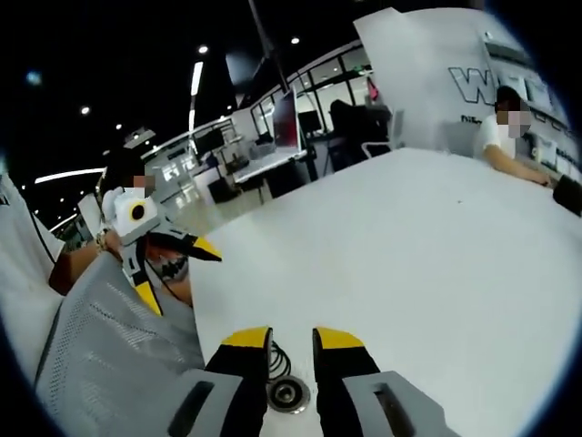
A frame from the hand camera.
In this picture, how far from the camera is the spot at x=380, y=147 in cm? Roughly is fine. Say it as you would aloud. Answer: one hundred sixty centimetres
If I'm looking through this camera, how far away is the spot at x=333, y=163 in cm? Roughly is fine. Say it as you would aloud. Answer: two hundred five centimetres
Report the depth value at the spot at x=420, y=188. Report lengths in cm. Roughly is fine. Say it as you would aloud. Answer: forty-five centimetres
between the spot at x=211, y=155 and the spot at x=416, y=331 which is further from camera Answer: the spot at x=211, y=155
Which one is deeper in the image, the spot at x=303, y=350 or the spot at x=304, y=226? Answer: the spot at x=304, y=226
